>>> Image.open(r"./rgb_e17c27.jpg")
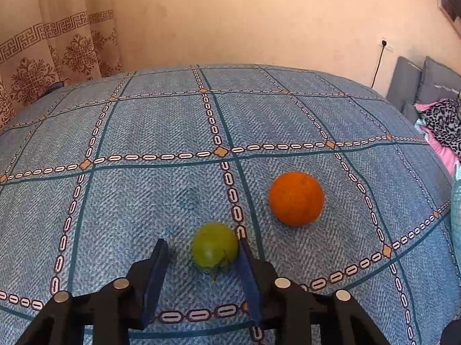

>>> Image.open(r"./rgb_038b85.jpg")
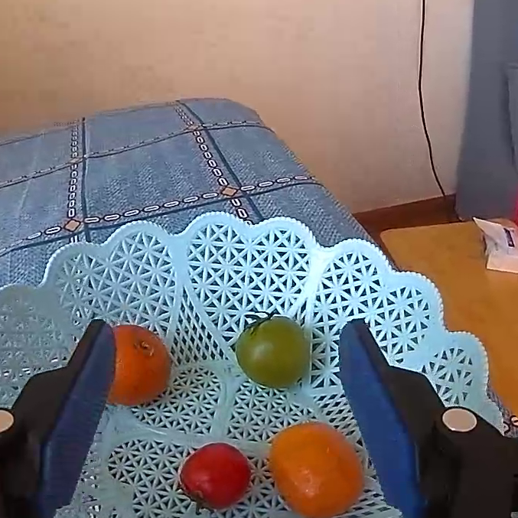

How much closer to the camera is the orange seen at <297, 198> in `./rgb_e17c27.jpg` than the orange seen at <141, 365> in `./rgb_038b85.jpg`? 8.0 cm.
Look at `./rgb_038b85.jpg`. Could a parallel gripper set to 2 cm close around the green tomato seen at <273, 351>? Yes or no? No.
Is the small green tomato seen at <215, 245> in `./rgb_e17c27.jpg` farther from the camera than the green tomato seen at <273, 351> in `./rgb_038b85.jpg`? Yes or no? No.
